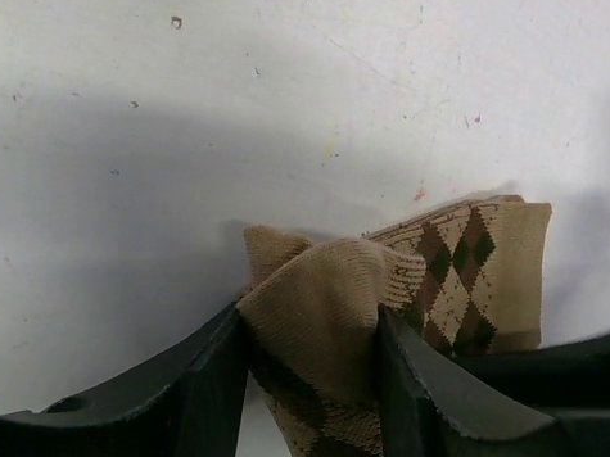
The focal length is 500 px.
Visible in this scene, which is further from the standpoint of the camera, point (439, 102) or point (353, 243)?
point (439, 102)

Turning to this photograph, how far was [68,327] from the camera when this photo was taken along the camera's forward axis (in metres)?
0.129

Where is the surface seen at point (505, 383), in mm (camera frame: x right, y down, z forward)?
(76, 59, 184)

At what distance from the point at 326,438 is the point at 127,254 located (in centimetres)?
7.5

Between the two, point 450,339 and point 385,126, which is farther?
point 450,339

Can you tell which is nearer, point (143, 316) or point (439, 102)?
point (143, 316)

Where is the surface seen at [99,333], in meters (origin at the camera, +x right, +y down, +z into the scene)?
(-0.054, 0.028, 0.133)

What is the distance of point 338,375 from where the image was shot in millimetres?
138

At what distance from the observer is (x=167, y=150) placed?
0.439 feet

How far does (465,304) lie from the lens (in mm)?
205

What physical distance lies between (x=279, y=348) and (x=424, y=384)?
0.197ft

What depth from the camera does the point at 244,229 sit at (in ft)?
0.495

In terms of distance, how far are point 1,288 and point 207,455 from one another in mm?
63

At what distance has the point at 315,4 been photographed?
0.488 feet

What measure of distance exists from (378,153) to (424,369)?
9.7 cm

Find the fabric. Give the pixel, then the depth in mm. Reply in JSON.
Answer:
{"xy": [315, 316], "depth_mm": 135}

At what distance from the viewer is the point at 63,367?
13.0 centimetres

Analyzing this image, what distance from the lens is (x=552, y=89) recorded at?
0.224 m
